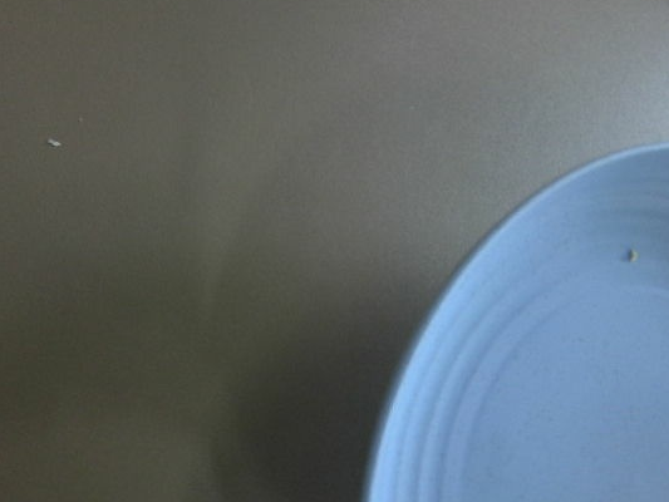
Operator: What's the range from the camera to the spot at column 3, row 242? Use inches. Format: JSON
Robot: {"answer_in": 7.0}
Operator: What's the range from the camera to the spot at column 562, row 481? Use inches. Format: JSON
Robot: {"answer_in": 7.2}
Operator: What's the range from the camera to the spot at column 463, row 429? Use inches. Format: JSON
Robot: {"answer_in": 6.8}
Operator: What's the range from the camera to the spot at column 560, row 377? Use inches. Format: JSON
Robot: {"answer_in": 7.1}
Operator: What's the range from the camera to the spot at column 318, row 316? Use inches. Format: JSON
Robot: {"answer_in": 8.3}
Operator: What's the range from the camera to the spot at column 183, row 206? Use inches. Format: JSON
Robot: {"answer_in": 7.7}
